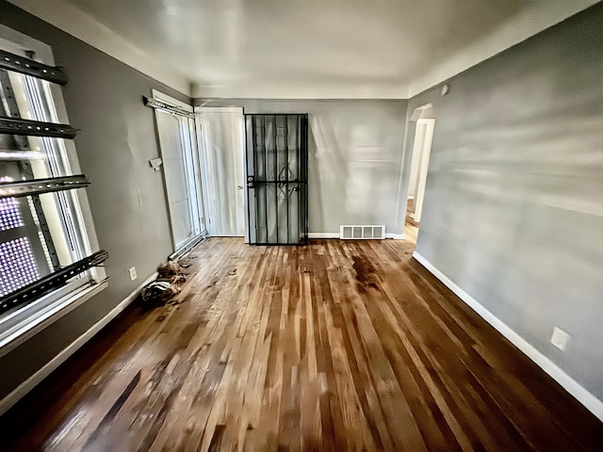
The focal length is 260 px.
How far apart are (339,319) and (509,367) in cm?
126

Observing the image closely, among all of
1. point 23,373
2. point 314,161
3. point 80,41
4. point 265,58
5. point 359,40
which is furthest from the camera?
point 314,161

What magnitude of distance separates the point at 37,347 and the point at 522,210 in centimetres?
355

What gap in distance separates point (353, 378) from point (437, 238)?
217 centimetres

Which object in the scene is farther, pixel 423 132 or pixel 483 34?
pixel 423 132

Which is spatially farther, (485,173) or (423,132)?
(423,132)

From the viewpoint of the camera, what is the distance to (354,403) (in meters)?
1.56

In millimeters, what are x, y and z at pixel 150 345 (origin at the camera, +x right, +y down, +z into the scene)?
(-1208, 952, 2041)

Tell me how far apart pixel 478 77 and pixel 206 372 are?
3445mm

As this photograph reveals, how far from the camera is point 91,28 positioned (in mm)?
2010

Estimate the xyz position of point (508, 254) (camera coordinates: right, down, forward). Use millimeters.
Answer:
(1713, 238, 2117)

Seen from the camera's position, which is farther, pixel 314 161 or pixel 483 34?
pixel 314 161

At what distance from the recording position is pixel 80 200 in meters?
1.96

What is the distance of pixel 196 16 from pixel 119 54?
0.99 metres

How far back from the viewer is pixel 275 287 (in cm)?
293

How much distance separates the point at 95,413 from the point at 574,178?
3.23m

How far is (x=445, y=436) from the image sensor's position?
138cm

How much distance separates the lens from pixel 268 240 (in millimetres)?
4344

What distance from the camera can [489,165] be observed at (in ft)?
7.61

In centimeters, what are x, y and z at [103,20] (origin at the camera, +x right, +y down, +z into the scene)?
(-156, -162, 201)

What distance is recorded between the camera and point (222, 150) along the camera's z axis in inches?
167

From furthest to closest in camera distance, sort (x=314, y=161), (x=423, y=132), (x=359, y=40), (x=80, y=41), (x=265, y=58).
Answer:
(x=423, y=132) → (x=314, y=161) → (x=265, y=58) → (x=359, y=40) → (x=80, y=41)

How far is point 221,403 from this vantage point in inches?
61.5
